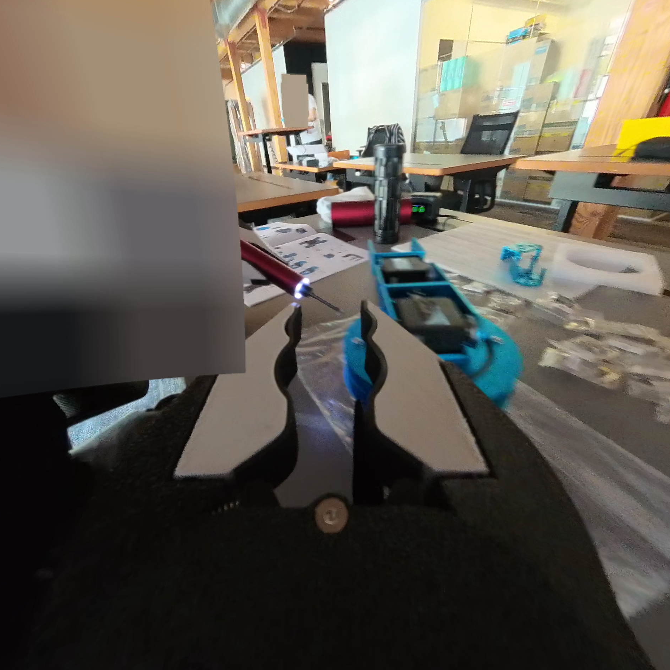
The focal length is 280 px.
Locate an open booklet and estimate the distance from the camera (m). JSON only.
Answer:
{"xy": [311, 254], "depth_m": 0.582}

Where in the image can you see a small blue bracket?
(522,264)

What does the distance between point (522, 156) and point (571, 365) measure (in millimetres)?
2100

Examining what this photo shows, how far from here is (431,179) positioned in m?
1.699

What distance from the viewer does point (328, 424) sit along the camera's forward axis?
24.6cm

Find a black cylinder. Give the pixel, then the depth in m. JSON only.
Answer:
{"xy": [388, 191], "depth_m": 0.561}

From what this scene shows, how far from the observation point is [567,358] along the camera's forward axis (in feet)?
0.932

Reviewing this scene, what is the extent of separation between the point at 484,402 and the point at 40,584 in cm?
38.3

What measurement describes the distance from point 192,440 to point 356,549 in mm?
45

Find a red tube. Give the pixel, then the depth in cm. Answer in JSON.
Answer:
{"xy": [355, 212], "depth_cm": 71.0}

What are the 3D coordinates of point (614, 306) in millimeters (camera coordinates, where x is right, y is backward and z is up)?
(354, -359, 35)

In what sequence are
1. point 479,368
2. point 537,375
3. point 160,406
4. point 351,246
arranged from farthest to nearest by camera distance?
point 351,246
point 160,406
point 537,375
point 479,368

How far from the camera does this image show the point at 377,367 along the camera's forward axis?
10.1 cm

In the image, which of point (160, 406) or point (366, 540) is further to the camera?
point (160, 406)

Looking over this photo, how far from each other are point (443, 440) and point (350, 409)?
0.635 feet

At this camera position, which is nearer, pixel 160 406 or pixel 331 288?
pixel 331 288

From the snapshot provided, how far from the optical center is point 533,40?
10.837ft

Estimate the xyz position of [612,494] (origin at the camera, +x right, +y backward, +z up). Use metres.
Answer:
(0.180, -0.186, -0.104)

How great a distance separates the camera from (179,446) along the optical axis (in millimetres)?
68

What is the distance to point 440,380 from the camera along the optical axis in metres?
0.087

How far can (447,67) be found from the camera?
162.95 inches
